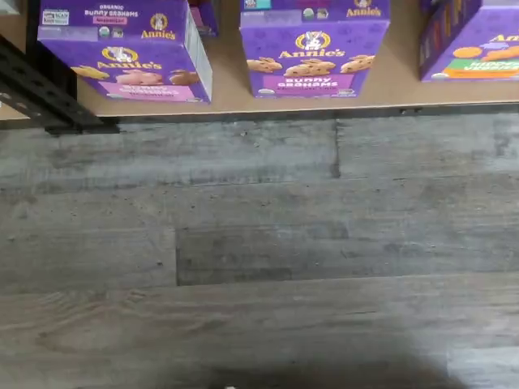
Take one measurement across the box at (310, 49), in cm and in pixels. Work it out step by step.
True span ~ 13.7 cm
Endpoints: (244, 49), (379, 49)
Span in the image = 379 - 244 = 135 px
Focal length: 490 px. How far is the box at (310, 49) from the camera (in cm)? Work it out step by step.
Depth = focal length * true span / span in the image = 490 * 13.7 / 135 = 49.7 cm
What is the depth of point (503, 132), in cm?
70.5
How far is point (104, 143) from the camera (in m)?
0.726
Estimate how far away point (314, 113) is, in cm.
71.2
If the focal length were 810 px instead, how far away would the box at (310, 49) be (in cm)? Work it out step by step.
Depth = focal length * true span / span in the image = 810 * 13.7 / 135 = 82.2 cm
